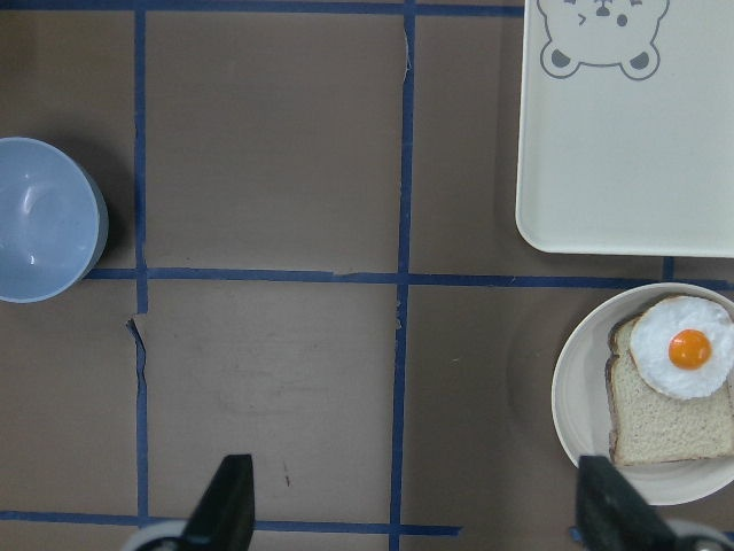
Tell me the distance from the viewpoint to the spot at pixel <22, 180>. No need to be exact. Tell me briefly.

I'd estimate 48 centimeters.

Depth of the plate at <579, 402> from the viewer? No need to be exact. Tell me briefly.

Maybe 48 centimeters.

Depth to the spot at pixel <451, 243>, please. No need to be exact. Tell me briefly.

The depth is 48 centimeters.

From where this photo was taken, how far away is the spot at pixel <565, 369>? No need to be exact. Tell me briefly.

48 centimeters, roughly.

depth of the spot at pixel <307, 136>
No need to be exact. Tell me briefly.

Maybe 48 centimeters.

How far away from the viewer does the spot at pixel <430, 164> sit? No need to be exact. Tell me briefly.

Roughly 48 centimeters from the viewpoint.

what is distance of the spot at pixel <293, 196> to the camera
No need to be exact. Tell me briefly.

About 48 centimeters from the camera.

